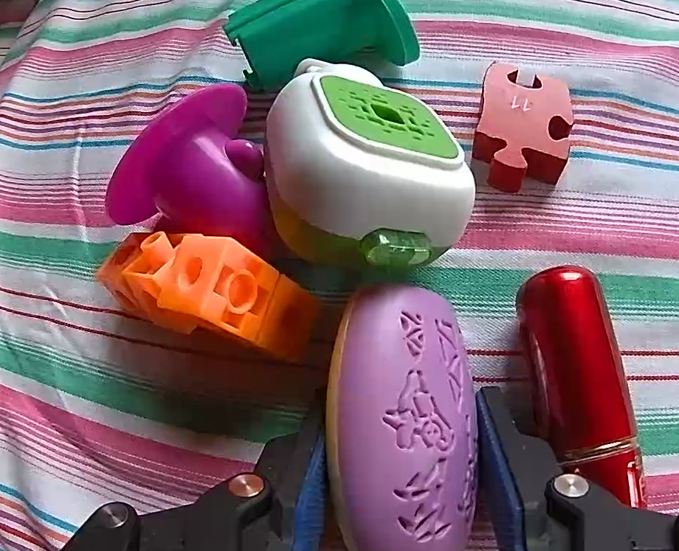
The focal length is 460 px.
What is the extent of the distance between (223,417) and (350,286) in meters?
0.055

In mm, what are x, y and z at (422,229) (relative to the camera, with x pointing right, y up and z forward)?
(19, 10, 102)

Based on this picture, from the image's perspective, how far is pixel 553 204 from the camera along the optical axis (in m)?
0.135

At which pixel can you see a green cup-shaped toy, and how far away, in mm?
(325, 18), 146 mm

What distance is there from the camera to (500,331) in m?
0.123

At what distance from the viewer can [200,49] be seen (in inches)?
7.26

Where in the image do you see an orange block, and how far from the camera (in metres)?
(208,290), 0.098 metres

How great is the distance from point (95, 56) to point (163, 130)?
0.151 metres

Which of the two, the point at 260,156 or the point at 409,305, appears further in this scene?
the point at 260,156

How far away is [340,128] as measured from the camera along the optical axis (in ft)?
0.309

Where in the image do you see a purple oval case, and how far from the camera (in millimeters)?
(404, 443), 86 millimeters

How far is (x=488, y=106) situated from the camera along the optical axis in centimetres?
13.6

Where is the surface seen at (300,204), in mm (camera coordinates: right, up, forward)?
(-9, 15, 97)

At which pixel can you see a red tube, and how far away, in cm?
(576, 375), 9.6 cm

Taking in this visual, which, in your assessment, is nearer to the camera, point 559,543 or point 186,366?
point 559,543

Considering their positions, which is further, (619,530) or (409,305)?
(409,305)

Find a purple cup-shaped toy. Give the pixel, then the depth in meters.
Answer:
(191, 165), 0.118 meters

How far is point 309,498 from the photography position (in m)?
0.080

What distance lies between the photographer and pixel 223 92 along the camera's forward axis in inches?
4.66

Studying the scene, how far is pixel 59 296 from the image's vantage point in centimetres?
15.1

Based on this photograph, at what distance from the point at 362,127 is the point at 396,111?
0.020 m

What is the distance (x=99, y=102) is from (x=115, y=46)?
0.043 meters
